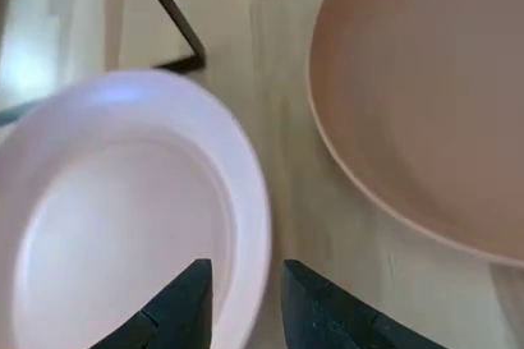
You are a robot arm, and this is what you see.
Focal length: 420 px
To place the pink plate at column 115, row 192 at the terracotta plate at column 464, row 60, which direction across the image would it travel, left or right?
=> Right.
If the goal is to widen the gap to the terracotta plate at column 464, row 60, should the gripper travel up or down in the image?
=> Down.
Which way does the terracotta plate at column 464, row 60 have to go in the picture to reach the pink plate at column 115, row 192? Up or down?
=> Down.
